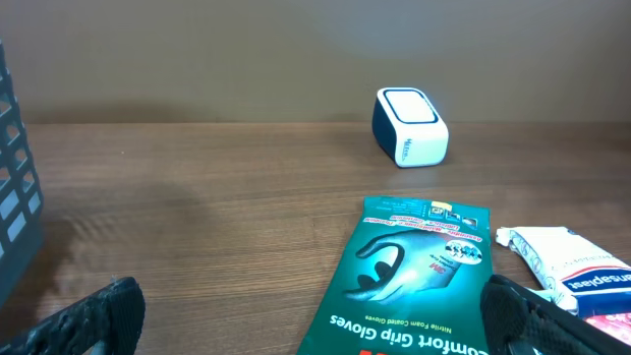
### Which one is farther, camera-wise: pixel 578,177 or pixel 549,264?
Pixel 578,177.

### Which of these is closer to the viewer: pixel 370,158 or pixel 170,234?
Pixel 170,234.

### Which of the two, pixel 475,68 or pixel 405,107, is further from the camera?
Pixel 475,68.

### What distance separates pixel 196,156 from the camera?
About 483 millimetres.

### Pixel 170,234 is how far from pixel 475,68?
About 599 millimetres.

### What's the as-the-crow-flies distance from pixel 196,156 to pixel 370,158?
About 262 millimetres.

